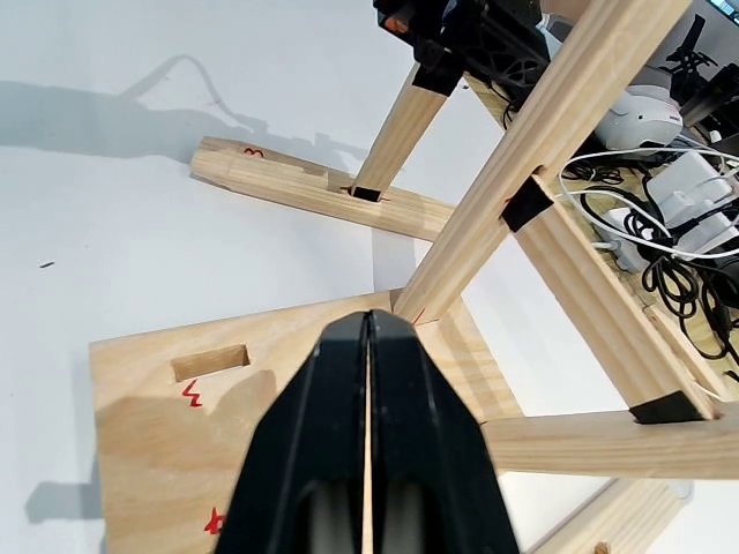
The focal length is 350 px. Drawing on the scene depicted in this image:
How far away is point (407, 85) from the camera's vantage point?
0.22m

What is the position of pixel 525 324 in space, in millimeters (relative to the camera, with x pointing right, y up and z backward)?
(144, -25, -322)

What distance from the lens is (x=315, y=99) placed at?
0.37 metres

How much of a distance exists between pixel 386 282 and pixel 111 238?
18.5cm

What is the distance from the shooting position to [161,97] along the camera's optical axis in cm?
28.9

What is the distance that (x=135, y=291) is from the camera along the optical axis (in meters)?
0.20

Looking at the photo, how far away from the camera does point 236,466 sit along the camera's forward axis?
16.4 cm

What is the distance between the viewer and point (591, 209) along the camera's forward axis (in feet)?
1.55

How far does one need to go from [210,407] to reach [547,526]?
22.9 cm

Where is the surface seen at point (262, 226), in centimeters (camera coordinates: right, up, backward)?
(-8.0, 5.3, -26.2)

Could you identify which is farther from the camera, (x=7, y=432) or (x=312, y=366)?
(x=7, y=432)

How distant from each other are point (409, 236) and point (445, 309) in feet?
0.34

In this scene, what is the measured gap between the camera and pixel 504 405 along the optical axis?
23.6 cm

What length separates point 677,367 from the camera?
13.8 centimetres

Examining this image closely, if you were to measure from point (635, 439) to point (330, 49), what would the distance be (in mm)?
489

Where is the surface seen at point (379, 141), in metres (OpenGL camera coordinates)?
(0.007, 0.113, -0.252)

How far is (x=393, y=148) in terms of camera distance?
25.3cm

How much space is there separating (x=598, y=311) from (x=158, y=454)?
0.20 m

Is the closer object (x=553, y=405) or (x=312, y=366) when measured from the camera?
(x=312, y=366)

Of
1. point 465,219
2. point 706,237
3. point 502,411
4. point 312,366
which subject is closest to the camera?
point 312,366

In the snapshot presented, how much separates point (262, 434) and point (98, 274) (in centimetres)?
19.8

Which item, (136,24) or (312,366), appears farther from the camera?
(136,24)

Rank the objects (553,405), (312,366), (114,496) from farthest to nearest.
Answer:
1. (553,405)
2. (114,496)
3. (312,366)
